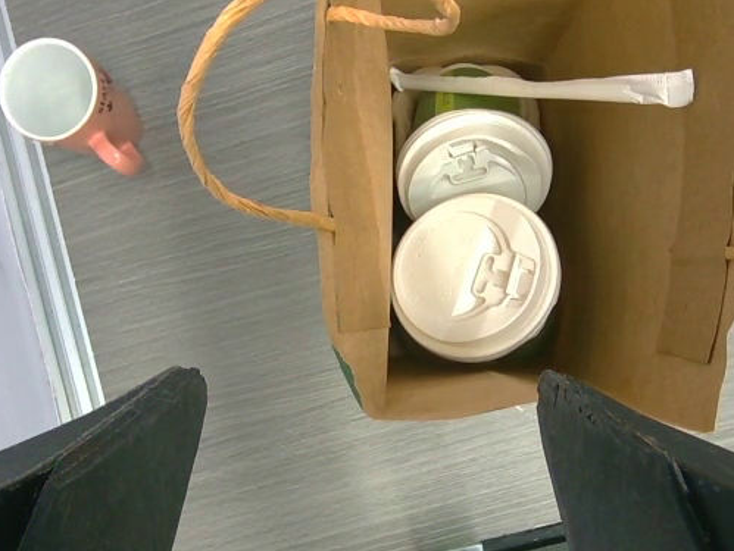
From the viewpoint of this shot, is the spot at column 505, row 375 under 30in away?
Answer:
yes
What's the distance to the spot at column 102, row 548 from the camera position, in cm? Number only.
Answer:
9.2
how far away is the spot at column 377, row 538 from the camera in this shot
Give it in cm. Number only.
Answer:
44.1
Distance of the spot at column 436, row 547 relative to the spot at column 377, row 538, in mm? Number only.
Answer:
46
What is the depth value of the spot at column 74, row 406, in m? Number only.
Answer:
0.490
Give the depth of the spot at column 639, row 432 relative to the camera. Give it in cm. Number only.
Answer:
9.4
